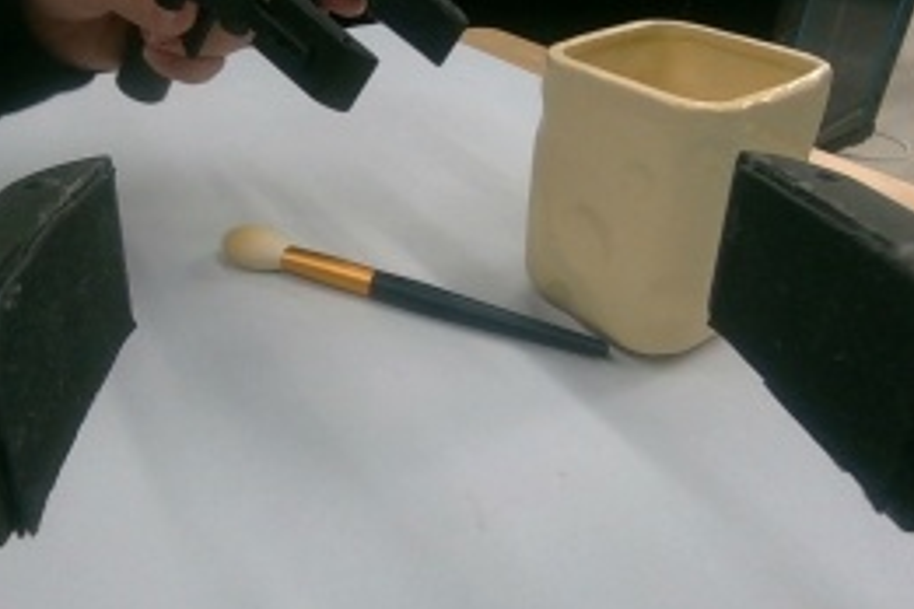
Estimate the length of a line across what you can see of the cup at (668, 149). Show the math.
Real size ≈ 13.8 cm
Edge pixels: (616, 344), (701, 26)
Size in the image = sqrt((701 - 616)^2 + (344 - 26)^2) = 329 px
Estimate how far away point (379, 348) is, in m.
0.312
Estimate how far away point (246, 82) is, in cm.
58.3
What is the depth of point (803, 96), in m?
0.260
